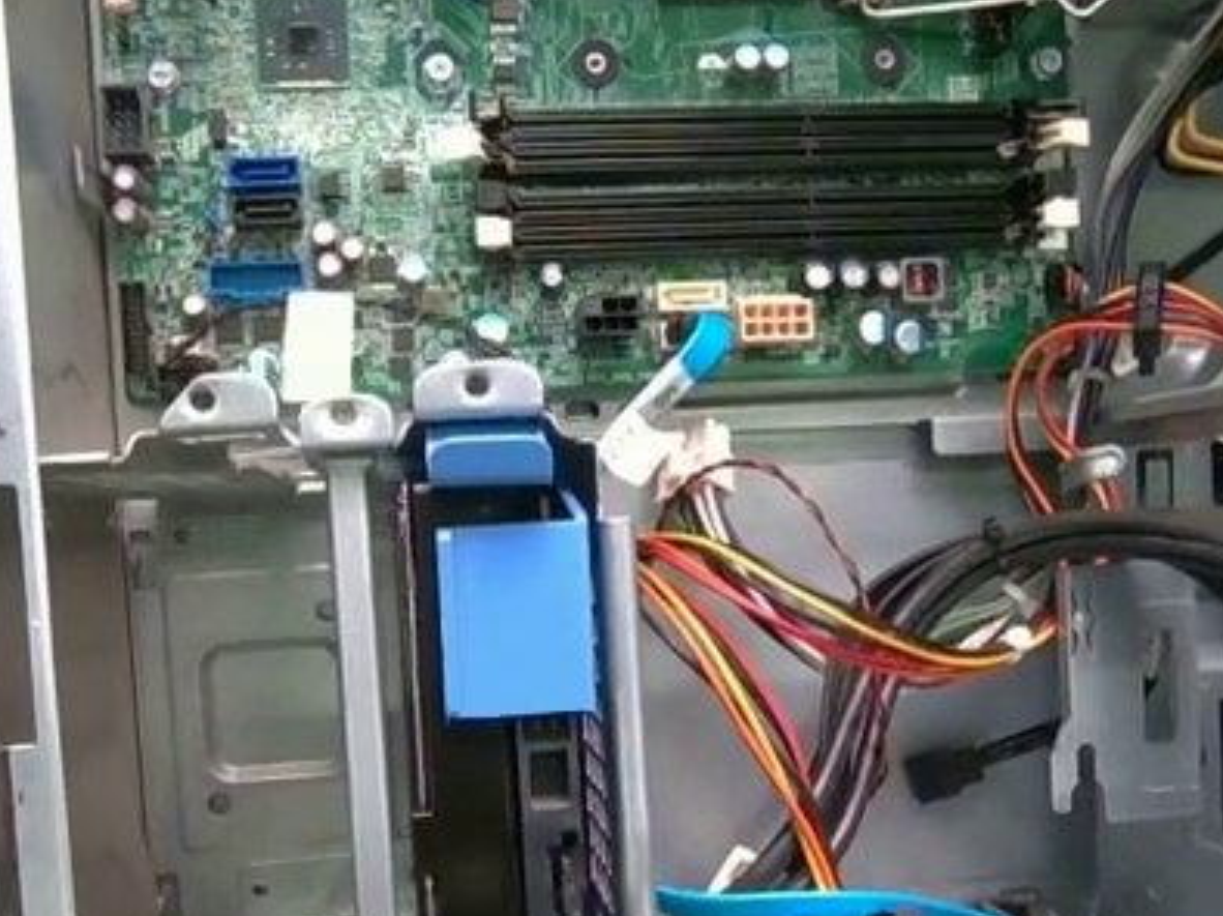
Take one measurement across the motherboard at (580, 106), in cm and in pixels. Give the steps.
Physical span ≈ 23.0 cm
Edge pixels: (102, 110), (1046, 103)
Span in the image = √((1046 − 102)² + (110 − 103)²) = 944 px
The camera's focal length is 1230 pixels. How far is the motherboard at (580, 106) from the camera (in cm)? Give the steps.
Distance from the camera = focal length × physical span / span in the image = 1230 × 23.0 / 944 = 30.0 cm
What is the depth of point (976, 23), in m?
0.314
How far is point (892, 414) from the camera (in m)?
0.326
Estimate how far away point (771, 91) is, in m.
0.309
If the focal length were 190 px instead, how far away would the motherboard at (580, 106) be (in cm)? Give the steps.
Distance from the camera = focal length × physical span / span in the image = 190 × 23.0 / 944 = 4.6 cm
